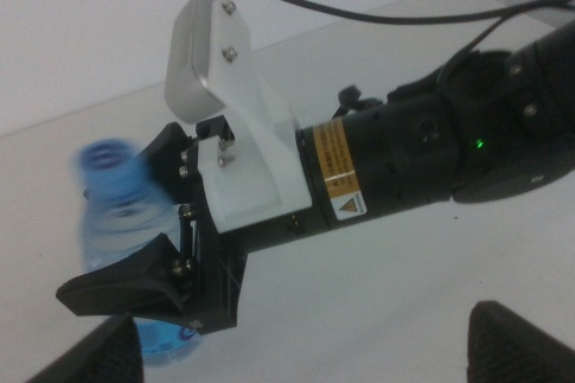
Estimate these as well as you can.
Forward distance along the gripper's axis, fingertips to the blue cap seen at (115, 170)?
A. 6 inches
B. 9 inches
A
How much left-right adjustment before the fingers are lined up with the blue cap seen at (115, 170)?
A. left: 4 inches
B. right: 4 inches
A
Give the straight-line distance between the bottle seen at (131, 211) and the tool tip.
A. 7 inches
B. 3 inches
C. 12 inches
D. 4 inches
A
